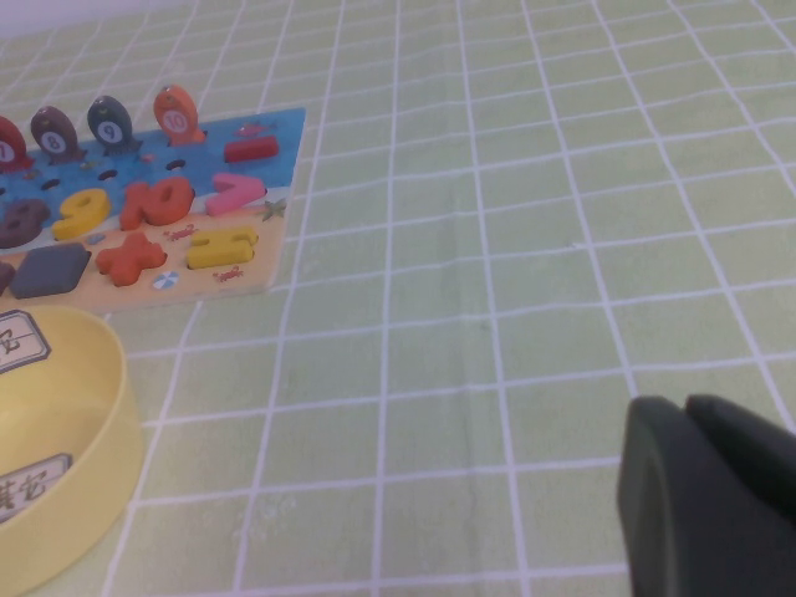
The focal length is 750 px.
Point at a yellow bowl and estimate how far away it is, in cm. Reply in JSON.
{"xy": [67, 403], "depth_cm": 35.0}
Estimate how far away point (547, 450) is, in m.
0.28
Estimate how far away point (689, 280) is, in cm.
32.6
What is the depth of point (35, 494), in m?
0.31
